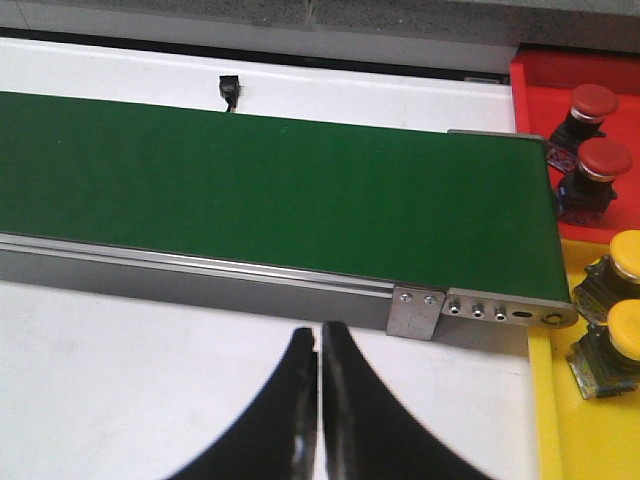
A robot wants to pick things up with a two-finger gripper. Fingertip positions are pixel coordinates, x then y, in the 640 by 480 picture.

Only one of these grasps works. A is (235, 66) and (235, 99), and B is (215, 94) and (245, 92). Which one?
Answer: B

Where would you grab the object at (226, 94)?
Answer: [[211, 93], [249, 91]]

